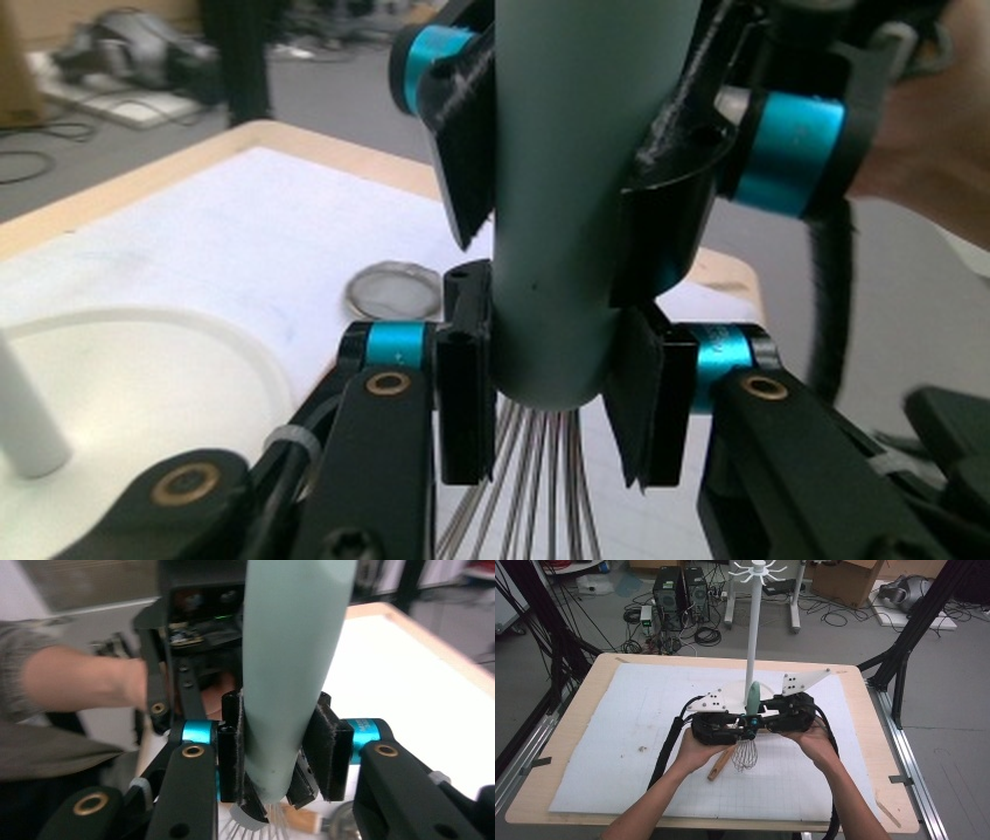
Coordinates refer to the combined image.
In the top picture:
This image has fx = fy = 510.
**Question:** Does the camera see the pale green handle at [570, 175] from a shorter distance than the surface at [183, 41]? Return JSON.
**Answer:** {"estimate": true}

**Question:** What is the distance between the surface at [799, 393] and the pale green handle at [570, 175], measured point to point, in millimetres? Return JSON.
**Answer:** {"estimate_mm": 42}

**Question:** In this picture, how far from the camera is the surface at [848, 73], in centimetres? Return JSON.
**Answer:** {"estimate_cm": 7.2}

